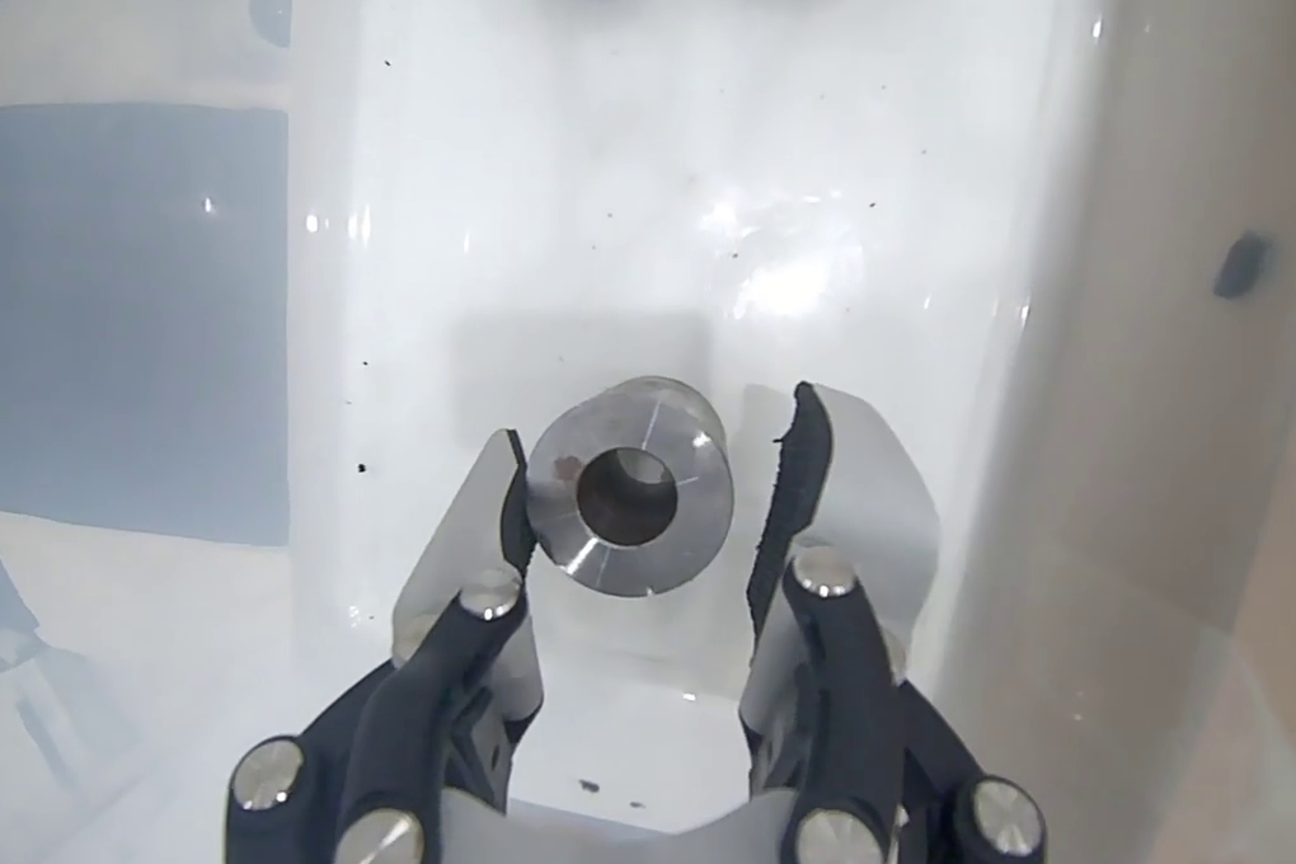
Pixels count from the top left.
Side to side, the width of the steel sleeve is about 1.5 inches.
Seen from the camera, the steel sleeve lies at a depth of 4.6 inches.
